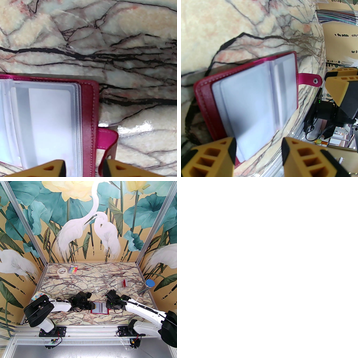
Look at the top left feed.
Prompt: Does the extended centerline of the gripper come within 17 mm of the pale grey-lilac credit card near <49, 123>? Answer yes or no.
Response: no

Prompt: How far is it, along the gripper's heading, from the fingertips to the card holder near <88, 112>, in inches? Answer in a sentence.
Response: To be level with the card holder near <88, 112>, the gripper must still advance 1.8 in.

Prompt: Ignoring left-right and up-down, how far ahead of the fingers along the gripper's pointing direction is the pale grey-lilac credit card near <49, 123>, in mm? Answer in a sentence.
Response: The approach-axis offset between the TCP and the pale grey-lilac credit card near <49, 123> is 46 mm.

